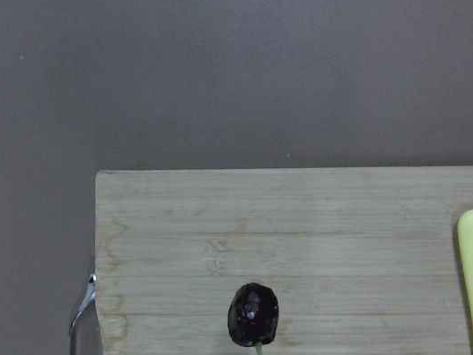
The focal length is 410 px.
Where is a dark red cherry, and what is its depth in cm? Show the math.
Pixel: (252, 314)
Endpoints: (253, 283), (253, 345)
Size in pixels = 345 − 283 = 62 px
Actual size ≈ 2.6 cm
Distance = focal length × actual size / size in pixels = 410 × 2.6 / 62 = 17.2 cm
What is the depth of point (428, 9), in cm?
26.8
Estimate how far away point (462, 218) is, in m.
0.243
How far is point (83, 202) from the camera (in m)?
0.267
